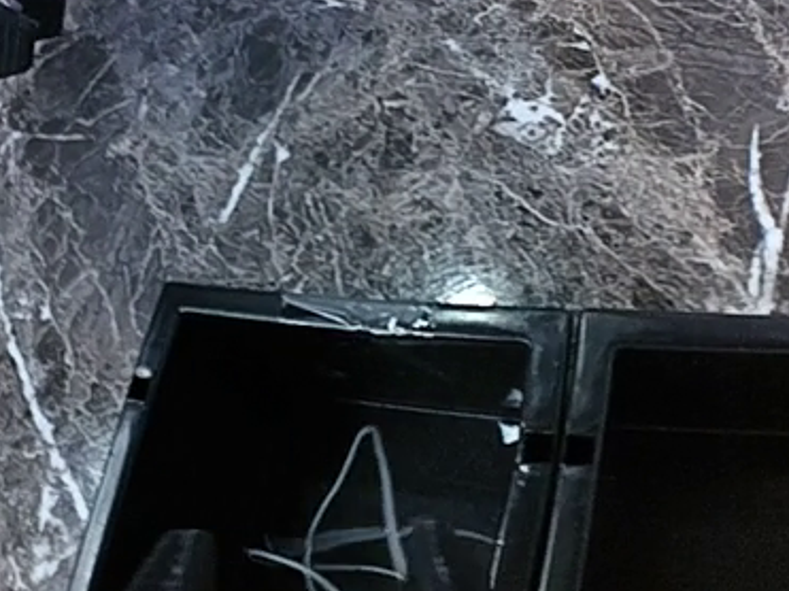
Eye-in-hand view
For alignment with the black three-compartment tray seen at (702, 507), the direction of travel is right.
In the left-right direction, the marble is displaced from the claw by 90 millimetres right.
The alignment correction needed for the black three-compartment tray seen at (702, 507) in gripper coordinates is 122 millimetres right and 83 millimetres down.
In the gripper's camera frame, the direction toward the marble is up.
